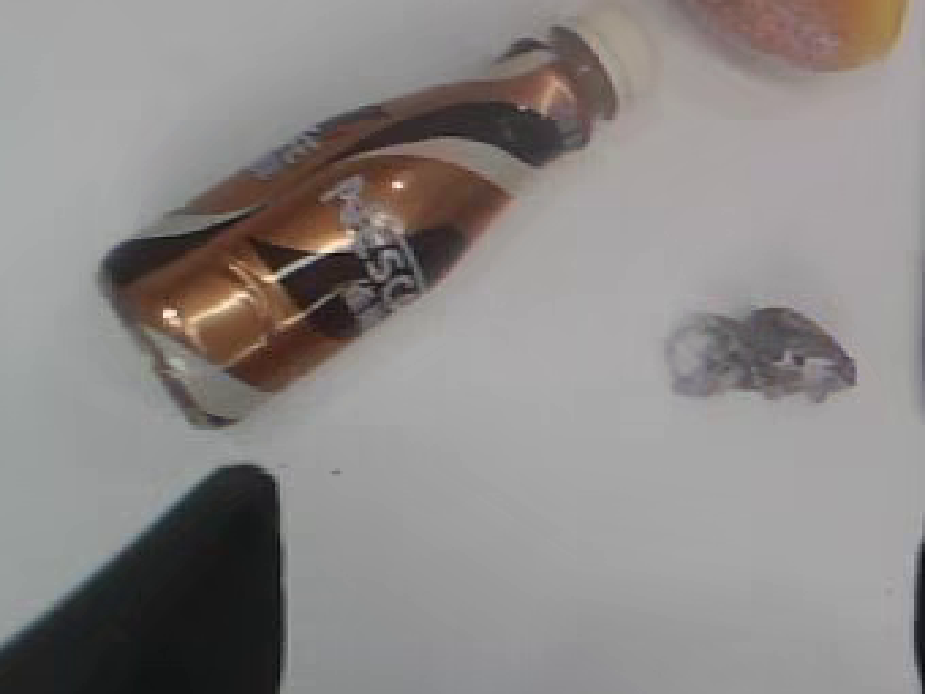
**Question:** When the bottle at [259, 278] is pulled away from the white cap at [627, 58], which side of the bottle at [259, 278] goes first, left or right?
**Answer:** Left

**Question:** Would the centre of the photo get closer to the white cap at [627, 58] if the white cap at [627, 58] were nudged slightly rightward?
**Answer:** No

